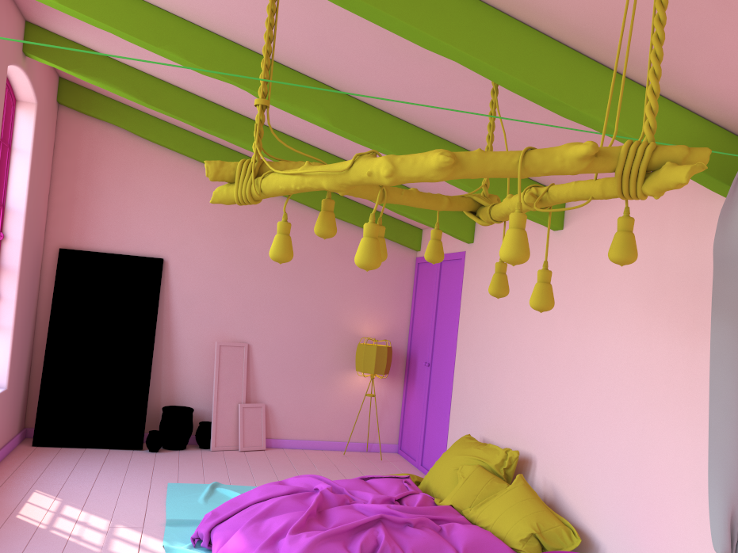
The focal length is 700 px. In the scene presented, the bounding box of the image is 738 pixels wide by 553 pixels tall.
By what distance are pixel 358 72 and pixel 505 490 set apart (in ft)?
10.7

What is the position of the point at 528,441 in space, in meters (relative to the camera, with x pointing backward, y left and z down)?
(-5.83, -1.33, 1.38)

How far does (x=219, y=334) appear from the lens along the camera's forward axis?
8585mm

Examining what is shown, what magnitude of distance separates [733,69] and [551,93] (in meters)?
0.79

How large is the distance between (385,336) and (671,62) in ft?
20.4

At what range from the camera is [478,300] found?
23.4 feet

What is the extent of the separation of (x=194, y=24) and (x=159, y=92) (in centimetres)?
185

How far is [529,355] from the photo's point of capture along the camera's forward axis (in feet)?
19.6

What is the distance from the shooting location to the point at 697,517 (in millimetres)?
3891

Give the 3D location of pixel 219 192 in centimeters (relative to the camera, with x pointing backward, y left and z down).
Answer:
(-308, 65, -37)

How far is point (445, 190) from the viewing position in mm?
6858

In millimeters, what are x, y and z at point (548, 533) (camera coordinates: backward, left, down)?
(-4810, -1240, 1780)

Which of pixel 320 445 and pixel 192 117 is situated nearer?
pixel 192 117

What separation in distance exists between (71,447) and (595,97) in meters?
6.70

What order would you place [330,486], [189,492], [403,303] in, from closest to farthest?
[330,486]
[189,492]
[403,303]

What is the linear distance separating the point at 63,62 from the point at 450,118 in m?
3.75

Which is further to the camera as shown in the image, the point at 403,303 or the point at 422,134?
the point at 403,303

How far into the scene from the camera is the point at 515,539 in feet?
15.8

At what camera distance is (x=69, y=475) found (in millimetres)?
6660

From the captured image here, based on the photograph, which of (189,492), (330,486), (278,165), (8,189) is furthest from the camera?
(8,189)

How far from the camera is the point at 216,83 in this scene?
6.16 meters

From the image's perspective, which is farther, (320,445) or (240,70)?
(320,445)

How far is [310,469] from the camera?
7798mm
